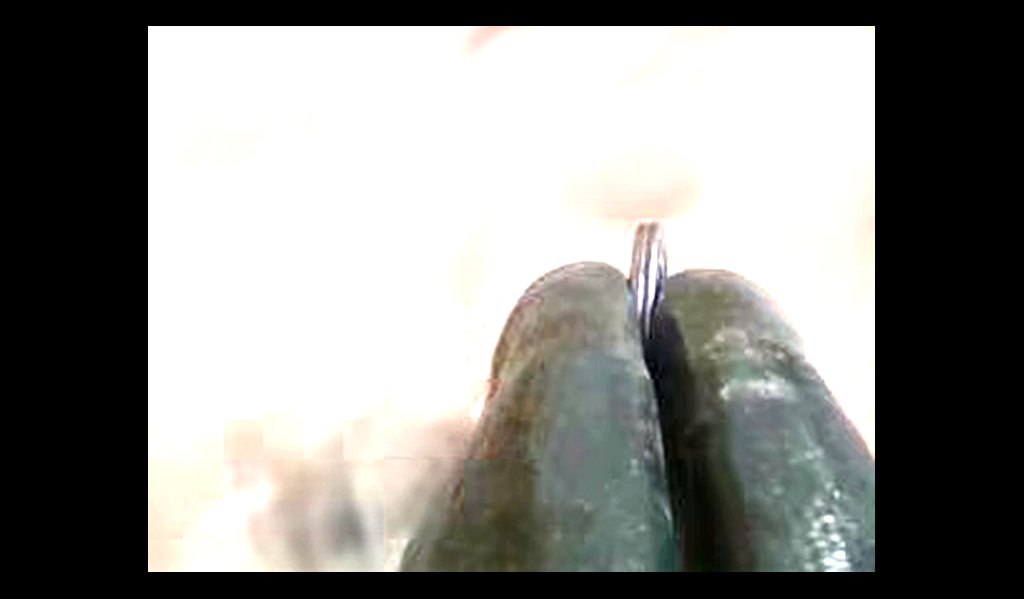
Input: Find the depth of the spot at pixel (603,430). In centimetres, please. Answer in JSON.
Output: {"value_cm": 6.6}
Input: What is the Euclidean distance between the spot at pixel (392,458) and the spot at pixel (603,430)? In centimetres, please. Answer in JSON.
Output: {"value_cm": 22.4}
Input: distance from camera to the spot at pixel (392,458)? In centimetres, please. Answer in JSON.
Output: {"value_cm": 28.4}
